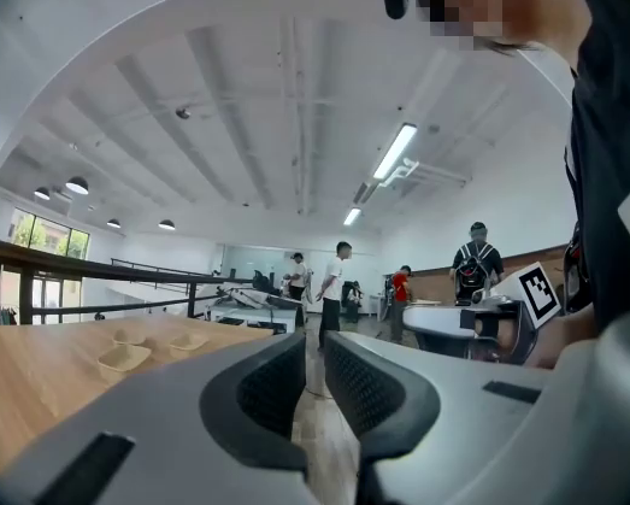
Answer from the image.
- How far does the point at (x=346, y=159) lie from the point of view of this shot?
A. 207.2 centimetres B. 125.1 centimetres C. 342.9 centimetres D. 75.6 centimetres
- C.
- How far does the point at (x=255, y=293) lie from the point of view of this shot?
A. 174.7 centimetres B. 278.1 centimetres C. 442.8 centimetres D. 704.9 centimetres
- A.
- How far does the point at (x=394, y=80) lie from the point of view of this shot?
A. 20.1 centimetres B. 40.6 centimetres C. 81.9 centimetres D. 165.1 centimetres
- D.
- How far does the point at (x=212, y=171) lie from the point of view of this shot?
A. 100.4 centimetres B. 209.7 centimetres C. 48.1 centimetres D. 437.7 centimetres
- D.
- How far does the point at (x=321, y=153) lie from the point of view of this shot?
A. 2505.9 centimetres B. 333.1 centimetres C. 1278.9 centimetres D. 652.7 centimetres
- B.
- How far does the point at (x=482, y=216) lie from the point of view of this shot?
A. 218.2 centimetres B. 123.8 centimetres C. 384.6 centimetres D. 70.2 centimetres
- A.
